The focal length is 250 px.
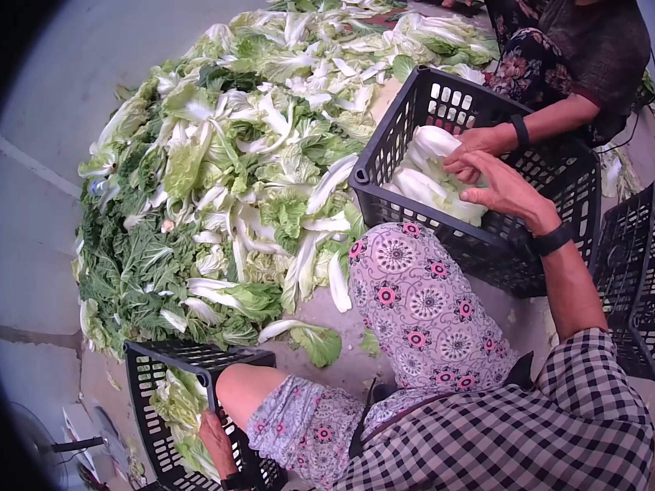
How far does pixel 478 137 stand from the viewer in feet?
1.238

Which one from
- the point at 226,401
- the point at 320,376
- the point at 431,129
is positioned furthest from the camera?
the point at 320,376

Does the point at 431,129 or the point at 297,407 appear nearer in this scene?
the point at 297,407

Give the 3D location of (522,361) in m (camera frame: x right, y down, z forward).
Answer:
(0.271, 0.169, 0.249)

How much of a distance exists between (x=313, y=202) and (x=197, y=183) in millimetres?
329

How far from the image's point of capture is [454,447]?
0.513 ft

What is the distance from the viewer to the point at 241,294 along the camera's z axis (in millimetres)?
610

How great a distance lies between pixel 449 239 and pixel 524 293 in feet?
0.996

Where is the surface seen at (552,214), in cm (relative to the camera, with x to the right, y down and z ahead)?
(27.3, -4.2, 21.6)

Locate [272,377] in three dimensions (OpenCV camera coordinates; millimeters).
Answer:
(-101, 223, 384)

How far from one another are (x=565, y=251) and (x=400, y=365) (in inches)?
10.67

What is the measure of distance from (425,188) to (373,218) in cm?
13.2

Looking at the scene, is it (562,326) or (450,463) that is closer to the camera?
(450,463)

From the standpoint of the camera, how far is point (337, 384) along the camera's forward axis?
599mm

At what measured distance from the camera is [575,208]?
34.9cm

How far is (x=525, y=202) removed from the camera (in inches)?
9.42

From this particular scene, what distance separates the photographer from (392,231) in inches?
11.15

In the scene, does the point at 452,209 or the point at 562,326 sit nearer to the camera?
the point at 562,326

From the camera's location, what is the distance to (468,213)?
469mm

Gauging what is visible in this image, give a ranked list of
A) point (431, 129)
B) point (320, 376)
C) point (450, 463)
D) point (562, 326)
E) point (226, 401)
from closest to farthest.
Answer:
point (450, 463), point (562, 326), point (226, 401), point (431, 129), point (320, 376)

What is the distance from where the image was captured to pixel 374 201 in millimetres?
459

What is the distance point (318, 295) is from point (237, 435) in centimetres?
42.1

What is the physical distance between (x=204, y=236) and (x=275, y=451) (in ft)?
1.754
